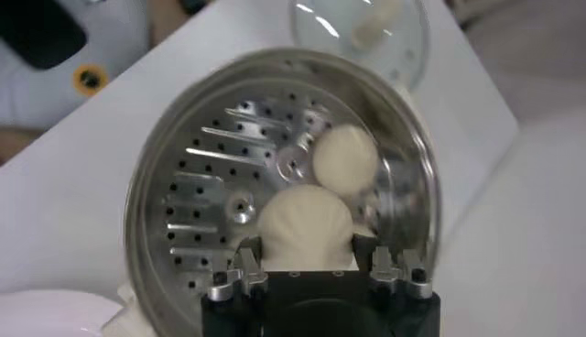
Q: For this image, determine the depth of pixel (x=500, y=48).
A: 111 cm.
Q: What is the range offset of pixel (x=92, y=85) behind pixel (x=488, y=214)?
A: 23 cm.
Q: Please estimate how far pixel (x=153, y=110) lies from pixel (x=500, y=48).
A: 124 cm.
